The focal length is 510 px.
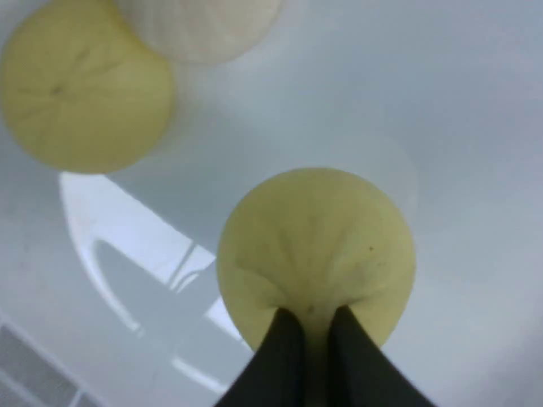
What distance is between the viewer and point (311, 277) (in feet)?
0.354

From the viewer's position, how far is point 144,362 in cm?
20.7

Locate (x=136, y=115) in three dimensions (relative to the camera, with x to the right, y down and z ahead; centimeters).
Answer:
(-3.9, -2.5, 15.0)

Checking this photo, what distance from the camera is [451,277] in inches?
6.58

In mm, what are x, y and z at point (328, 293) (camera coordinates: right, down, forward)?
(12, 19, 107)

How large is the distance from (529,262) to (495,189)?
26mm

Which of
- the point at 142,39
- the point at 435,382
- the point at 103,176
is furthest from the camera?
the point at 103,176

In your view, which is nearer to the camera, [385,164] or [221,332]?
[385,164]

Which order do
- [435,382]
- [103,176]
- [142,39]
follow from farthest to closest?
[103,176] → [435,382] → [142,39]

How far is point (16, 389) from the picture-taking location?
23.2 centimetres

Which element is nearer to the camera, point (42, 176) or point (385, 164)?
point (385, 164)

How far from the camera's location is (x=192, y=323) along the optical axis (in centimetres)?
19.9

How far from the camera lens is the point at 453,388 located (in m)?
0.173

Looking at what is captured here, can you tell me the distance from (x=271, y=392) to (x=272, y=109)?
0.376 ft

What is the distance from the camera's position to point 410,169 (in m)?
0.166

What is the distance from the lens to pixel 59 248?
0.694 feet

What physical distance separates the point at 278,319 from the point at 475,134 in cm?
9.3

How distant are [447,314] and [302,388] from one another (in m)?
0.091

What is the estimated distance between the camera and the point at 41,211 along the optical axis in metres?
0.211

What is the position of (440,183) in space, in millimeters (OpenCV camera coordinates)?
(55, -6, 164)

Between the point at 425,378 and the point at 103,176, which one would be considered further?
the point at 103,176

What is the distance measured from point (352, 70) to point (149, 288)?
4.39 inches

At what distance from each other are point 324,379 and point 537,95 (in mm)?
108
